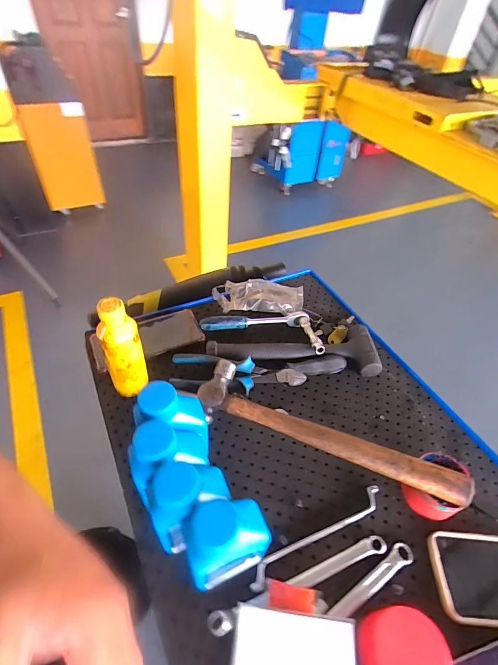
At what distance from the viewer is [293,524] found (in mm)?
405

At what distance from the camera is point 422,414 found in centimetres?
52.0

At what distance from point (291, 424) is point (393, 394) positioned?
0.656 ft

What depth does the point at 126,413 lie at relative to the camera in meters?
0.48

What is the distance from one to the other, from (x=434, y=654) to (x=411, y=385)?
336 mm

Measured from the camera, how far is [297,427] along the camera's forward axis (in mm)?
440

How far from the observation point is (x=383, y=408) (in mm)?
527

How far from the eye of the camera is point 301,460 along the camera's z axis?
18.31 inches

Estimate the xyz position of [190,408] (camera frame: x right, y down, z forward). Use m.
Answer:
(-0.067, 0.086, 0.395)

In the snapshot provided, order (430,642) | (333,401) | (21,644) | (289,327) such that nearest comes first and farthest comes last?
(21,644), (430,642), (333,401), (289,327)

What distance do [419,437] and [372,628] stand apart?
0.812 ft

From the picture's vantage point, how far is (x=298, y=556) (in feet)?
1.27

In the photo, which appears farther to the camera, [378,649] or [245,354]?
[245,354]

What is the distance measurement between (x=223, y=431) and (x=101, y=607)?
0.31 metres

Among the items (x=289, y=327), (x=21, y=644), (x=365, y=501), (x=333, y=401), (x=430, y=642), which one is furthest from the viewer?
(x=289, y=327)

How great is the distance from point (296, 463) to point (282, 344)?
18.9 cm

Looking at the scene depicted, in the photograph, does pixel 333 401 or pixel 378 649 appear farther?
pixel 333 401

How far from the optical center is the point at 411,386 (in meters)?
0.56

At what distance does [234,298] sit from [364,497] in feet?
1.28

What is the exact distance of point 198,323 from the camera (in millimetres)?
602

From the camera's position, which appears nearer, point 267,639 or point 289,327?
point 267,639

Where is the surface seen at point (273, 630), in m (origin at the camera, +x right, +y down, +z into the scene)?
(0.024, 0.286, 0.335)

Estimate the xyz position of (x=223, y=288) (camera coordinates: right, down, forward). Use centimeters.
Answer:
(-5.0, -8.6, 68.4)
